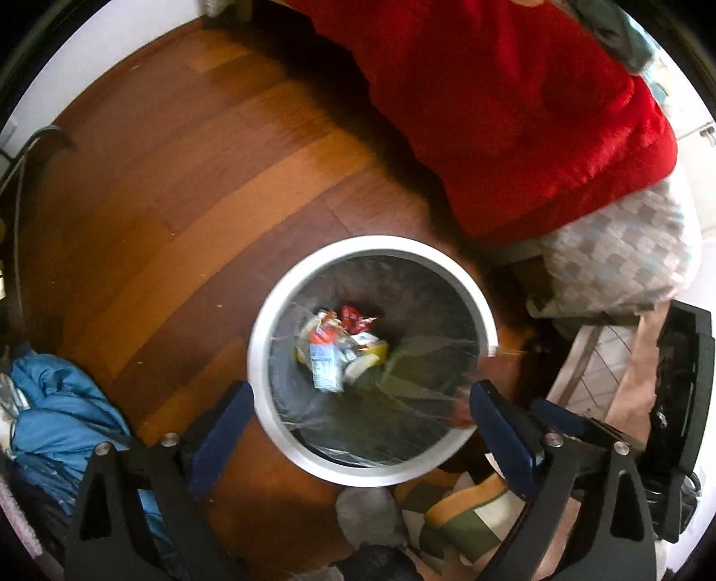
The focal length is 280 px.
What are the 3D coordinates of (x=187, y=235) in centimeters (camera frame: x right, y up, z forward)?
(-34.7, 13.8, 46.1)

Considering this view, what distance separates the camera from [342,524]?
42.0 centimetres

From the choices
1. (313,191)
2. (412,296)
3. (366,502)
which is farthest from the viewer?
(313,191)

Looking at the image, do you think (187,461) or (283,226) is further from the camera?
(283,226)

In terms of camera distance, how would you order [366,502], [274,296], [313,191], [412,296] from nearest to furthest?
1. [274,296]
2. [412,296]
3. [366,502]
4. [313,191]

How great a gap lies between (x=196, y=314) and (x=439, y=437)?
17.91 inches

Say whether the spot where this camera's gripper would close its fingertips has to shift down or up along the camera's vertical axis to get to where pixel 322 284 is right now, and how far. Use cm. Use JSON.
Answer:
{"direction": "up", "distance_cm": 5.6}

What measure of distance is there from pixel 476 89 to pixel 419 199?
298 millimetres

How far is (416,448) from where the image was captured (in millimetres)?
273

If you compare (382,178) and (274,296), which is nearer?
(274,296)

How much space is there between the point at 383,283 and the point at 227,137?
0.516 metres

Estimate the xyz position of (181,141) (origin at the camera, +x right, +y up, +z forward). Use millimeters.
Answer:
(-429, 391, 469)

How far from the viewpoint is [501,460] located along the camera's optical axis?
0.073 meters

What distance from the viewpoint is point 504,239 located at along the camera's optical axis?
0.471 meters

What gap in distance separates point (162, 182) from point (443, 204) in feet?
2.138

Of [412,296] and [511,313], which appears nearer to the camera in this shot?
[412,296]

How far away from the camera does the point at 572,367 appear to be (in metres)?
0.413

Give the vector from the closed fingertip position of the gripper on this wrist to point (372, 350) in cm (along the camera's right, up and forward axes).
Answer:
(2.0, -4.5, 34.0)

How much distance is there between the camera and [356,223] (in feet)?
1.765

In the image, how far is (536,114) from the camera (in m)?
0.261

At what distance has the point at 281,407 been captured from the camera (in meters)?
0.244

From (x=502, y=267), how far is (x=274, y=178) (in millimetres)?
563

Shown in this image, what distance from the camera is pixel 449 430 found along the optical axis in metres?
0.270

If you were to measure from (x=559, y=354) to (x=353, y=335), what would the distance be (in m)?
0.582

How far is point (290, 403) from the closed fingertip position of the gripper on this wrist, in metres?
0.182

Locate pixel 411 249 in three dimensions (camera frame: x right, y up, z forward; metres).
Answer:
(0.048, 0.051, 0.252)

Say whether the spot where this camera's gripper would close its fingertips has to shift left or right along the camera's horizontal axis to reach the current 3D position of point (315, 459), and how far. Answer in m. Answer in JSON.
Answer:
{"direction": "left", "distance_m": 0.043}
